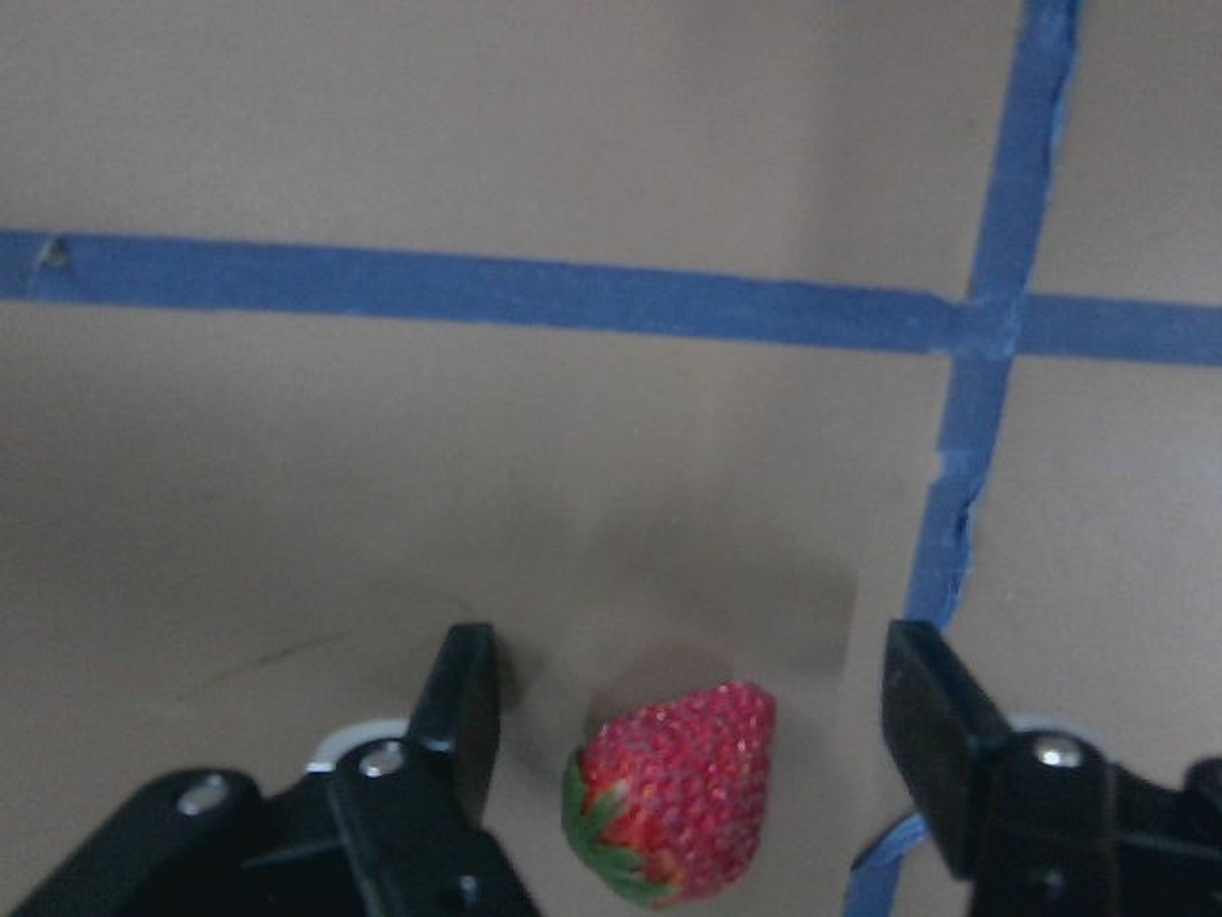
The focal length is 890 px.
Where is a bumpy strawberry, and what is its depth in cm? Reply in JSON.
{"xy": [676, 793], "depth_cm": 13.1}
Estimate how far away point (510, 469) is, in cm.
14.0
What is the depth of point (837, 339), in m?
0.139
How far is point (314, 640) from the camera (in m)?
0.145
